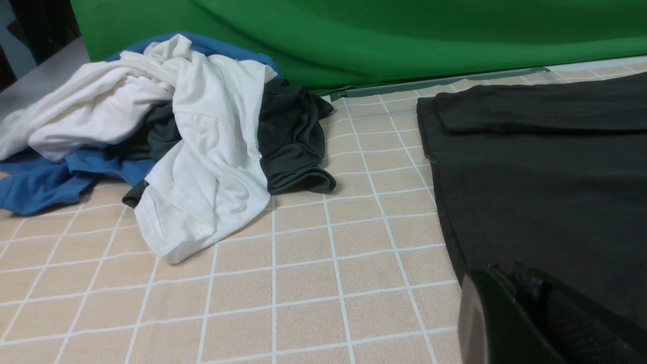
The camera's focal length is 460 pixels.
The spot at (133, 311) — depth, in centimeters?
32.5 cm.
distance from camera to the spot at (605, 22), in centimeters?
60.4 cm.
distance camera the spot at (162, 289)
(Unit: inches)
13.4 in.
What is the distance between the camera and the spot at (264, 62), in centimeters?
53.9 cm.
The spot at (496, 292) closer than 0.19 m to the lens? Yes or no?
Yes.
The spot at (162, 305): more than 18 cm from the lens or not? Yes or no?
Yes.
